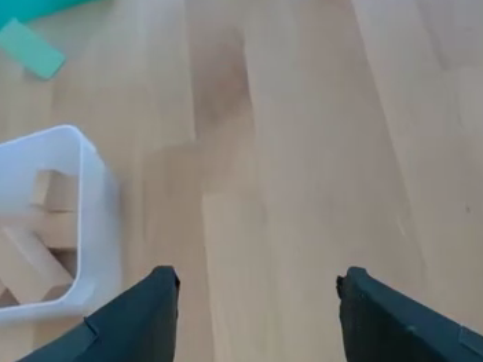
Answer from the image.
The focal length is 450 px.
**Question:** If I widen the canvas only on the side where the plain wood block @ (19, 260) lies relative to the gripper, do I extend the right or left edge?
**Answer:** left

**Question:** To lose sight of the plain wood block @ (19, 260) as quickly as possible by panning, which way should the camera go, right or left?
**Answer:** right

